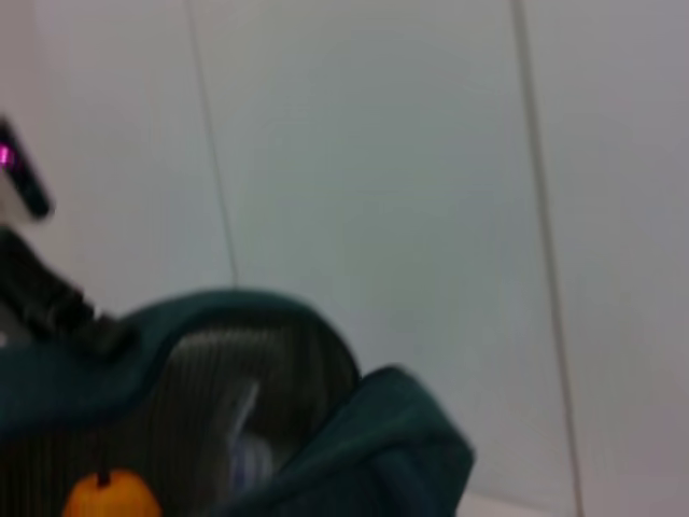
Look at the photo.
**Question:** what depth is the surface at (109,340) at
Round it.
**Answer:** 0.28 metres.

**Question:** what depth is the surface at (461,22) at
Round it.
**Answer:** 0.47 metres.

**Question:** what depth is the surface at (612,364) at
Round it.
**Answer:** 0.43 metres.

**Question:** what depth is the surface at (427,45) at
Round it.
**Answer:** 0.49 metres.

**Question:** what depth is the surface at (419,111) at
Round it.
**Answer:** 0.50 metres.

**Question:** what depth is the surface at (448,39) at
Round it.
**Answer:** 0.48 metres.

